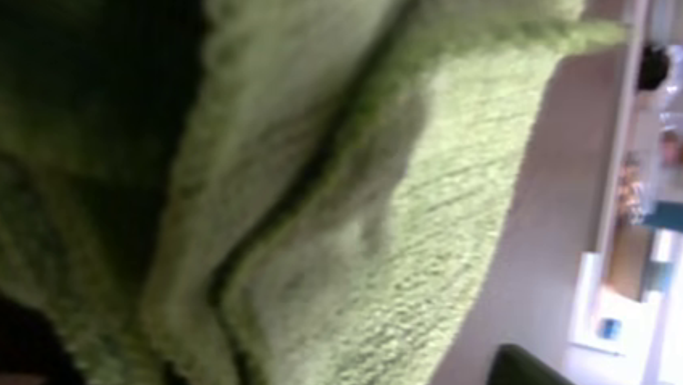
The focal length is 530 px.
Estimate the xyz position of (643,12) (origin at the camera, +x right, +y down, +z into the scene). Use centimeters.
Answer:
(59.1, -35.5, 105.0)

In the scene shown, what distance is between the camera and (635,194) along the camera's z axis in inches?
44.32

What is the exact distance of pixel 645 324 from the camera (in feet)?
9.980

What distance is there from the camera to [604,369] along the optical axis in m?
3.269

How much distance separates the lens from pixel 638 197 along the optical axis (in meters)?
1.138

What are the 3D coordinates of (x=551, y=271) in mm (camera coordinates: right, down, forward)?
(222, 84, 572)

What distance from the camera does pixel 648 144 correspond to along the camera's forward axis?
1115 mm

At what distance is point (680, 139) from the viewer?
1597mm

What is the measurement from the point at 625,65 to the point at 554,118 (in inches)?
28.68

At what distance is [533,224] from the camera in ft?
1.412

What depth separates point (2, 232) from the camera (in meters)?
0.058

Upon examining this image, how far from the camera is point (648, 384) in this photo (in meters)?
3.032

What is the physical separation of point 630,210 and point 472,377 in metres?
0.948

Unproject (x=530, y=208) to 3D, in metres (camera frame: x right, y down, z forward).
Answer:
(0.142, 0.012, 0.405)
